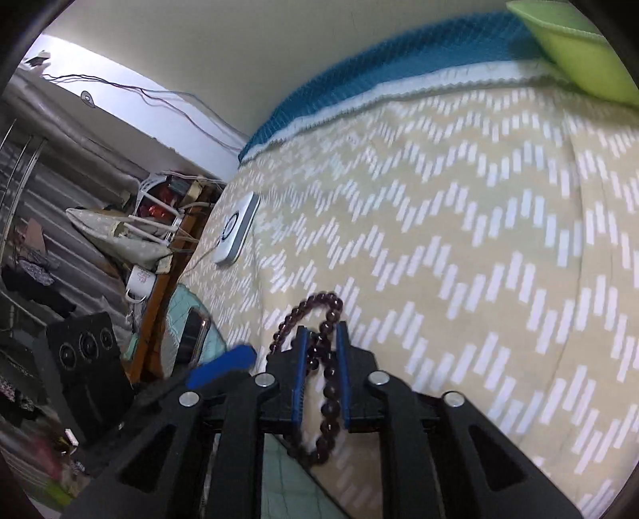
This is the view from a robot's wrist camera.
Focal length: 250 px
- Locate a phone with one point.
- (194, 335)
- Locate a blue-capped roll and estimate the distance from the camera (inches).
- There isn't a blue-capped roll in this view.
